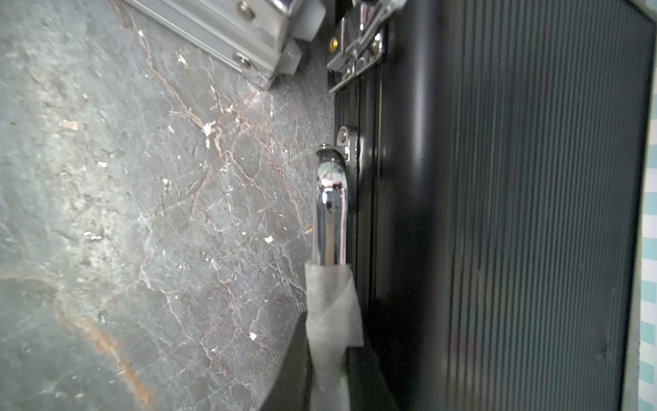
I'm trying to tell which is farther from the camera, the spot at pixel <197, 230> or the silver poker set case near <256, 36>.
(a) the silver poker set case near <256, 36>
(b) the spot at pixel <197, 230>
(b)

closer one? the metal latch near <359, 46> / the spot at pixel <161, 397>
(a) the metal latch near <359, 46>
(b) the spot at pixel <161, 397>
(a)

Need depth of the spot at pixel <102, 48> from the camera.
(a) 10.3 centimeters
(b) 7.1 centimeters
(a)

Need depth of the spot at pixel <394, 395> from the camera.
(a) 8.0 centimeters
(b) 3.8 centimeters
(a)

Does the spot at pixel <565, 208> appear closer to the camera than the spot at pixel <183, 104> in this picture?
(a) Yes
(b) No
(a)

distance the silver poker set case near <256, 36> and the metal latch near <359, 46>
(a) 3.9 centimeters
(b) 6.0 centimeters
(a)

dist the spot at pixel <161, 397> to the spot at pixel <197, 230>?
(a) 2.4 centimeters
(b) 8.3 centimeters
(c) 4.5 centimeters
(b)

